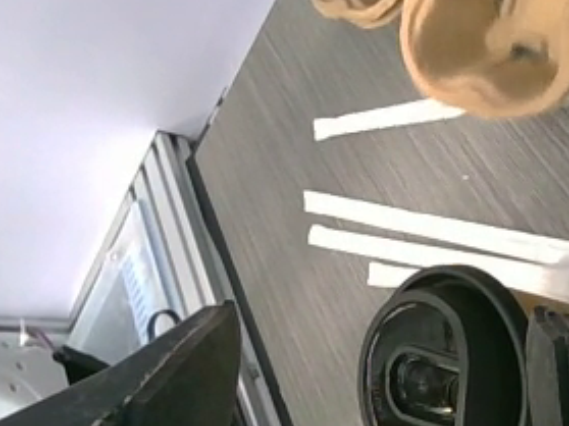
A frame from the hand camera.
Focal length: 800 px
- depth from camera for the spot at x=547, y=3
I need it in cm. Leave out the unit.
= 34.1
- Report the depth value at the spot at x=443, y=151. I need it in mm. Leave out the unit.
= 444
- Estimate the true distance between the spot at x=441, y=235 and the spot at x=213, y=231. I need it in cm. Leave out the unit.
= 28.7
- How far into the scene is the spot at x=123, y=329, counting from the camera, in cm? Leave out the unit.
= 80.2
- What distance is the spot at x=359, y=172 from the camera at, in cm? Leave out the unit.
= 50.9
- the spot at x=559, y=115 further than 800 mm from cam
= No
